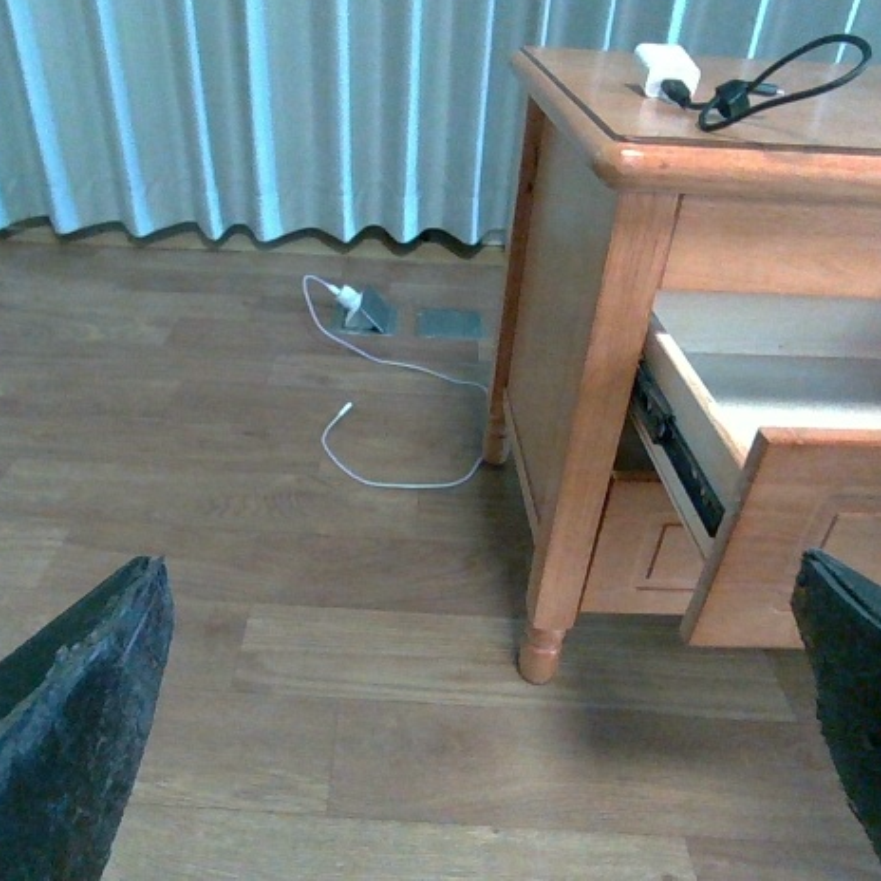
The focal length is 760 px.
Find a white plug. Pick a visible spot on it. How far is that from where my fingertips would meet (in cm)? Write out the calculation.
Where the fingertips would meet: pixel (462, 595), depth ≈ 10.2 cm
White plug: pixel (665, 63), depth ≈ 53.0 cm
Ahead = object depth - fingertip depth = 53.0 - 10.2 = 42.8 cm
Right of the fingertips ≈ 18.2 cm
Down from the fingertips ≈ -28.4 cm
Distance = √(ahead² + right² + down²) = √(42.8² + 18.2² + (-28.4)²) = 54.5 cm
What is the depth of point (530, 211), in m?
0.798
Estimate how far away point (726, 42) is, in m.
1.400
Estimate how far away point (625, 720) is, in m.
0.703
